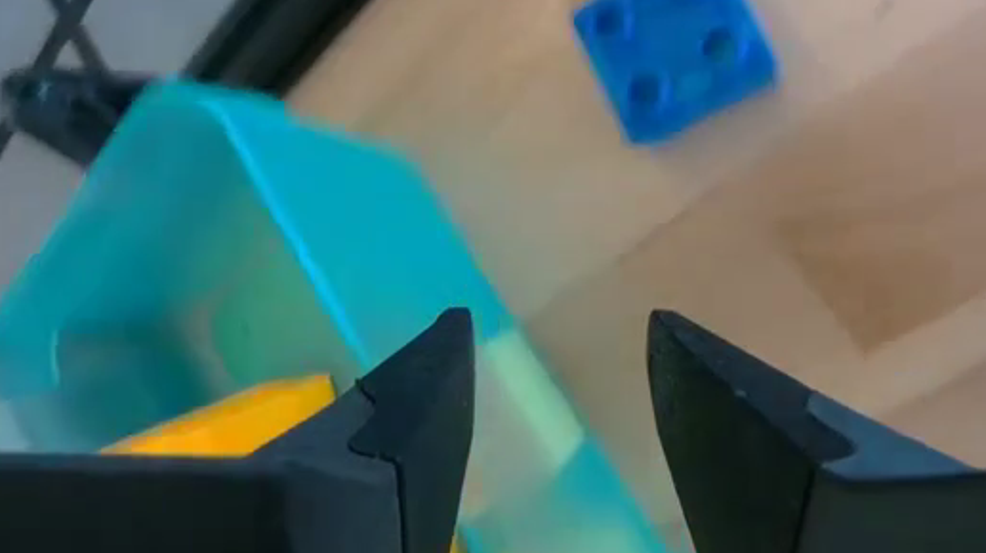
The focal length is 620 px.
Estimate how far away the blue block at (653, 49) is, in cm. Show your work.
Actual size ≈ 3.0 cm
Endpoints: (599, 77), (745, 2)
Apparent size = √((745 − 599)² + (77 − 2)²) = 164 px
Depth = focal length × actual size / apparent size = 620 × 3.0 / 164 = 11.3 cm
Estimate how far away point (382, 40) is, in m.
0.17
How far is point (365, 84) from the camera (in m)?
0.18
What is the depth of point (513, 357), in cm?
15.7
